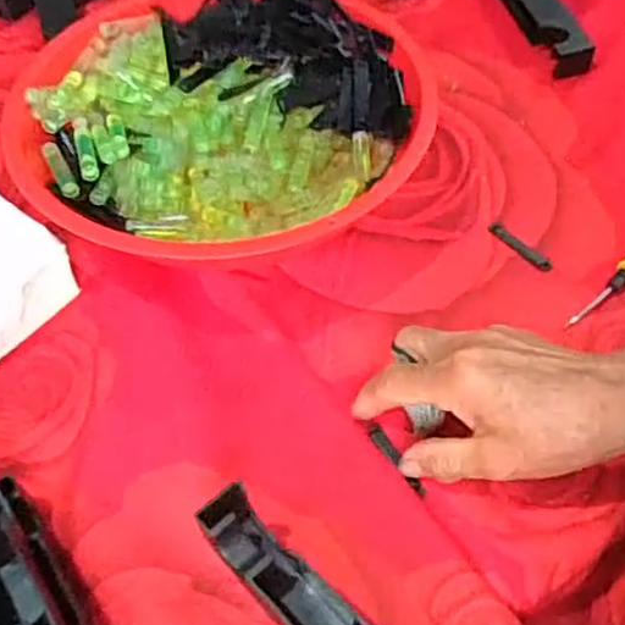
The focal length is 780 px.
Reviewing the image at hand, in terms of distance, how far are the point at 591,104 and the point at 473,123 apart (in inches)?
3.64

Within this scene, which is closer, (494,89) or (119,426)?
(119,426)

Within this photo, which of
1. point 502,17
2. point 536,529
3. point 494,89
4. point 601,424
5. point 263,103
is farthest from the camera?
point 502,17

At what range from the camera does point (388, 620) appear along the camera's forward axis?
0.35 metres

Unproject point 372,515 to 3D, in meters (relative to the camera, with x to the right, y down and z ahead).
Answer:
(0.030, 0.101, 0.388)

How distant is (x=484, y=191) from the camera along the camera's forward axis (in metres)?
0.51

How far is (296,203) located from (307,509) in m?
0.18

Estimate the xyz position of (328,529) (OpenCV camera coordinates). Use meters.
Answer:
(0.008, 0.106, 0.385)

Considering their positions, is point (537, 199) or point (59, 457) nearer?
point (59, 457)

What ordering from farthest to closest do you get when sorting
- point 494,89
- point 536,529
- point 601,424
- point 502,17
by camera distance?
point 502,17 → point 494,89 → point 536,529 → point 601,424

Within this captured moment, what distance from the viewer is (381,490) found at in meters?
0.40

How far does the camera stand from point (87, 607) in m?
0.36

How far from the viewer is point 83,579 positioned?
0.37m

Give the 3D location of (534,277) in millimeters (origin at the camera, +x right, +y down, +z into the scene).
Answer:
(135, -21, 470)

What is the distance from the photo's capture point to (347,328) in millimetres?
451

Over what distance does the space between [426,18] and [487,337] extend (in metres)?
0.36

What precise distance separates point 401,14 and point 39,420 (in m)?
0.43

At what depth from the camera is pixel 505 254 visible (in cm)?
47.6

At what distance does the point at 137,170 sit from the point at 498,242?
22.5 cm

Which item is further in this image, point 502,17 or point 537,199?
point 502,17

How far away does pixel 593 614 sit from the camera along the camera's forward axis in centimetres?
41.2

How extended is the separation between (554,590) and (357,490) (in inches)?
4.16

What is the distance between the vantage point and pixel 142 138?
48.3 centimetres
